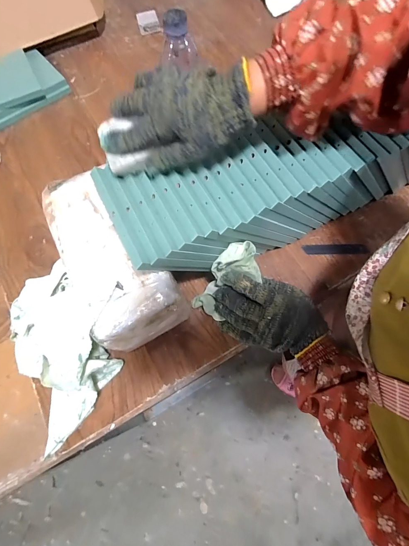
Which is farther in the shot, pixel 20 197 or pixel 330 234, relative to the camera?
pixel 20 197

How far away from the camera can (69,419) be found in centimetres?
34.0

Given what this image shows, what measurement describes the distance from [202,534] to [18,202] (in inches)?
45.87

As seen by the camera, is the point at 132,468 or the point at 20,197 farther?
the point at 132,468

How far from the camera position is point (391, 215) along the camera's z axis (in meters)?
0.435

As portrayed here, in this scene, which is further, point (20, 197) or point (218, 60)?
point (218, 60)

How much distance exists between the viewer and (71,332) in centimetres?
31.6

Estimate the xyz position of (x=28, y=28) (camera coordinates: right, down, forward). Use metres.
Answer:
(-0.357, -0.497, 0.580)

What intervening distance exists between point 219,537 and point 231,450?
10.37 inches

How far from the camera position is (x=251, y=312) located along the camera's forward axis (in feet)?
1.124

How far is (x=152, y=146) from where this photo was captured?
0.300 m

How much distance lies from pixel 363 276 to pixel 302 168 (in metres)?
0.142

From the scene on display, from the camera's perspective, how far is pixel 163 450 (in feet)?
3.442

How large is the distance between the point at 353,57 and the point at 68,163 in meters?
0.462

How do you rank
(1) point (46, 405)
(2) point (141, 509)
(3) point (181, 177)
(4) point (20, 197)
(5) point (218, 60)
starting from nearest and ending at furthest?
(3) point (181, 177), (1) point (46, 405), (4) point (20, 197), (5) point (218, 60), (2) point (141, 509)

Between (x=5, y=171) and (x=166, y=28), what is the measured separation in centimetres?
37.6

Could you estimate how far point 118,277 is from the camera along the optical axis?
0.312 metres

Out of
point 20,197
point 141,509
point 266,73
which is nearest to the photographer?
point 266,73

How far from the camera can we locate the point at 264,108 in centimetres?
26.9

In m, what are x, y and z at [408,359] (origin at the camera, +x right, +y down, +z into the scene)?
(0.162, 0.069, 0.214)

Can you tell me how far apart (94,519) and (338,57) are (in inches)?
52.27

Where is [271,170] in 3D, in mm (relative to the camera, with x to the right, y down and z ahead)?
(79, -119, 322)

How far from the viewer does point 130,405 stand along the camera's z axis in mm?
353
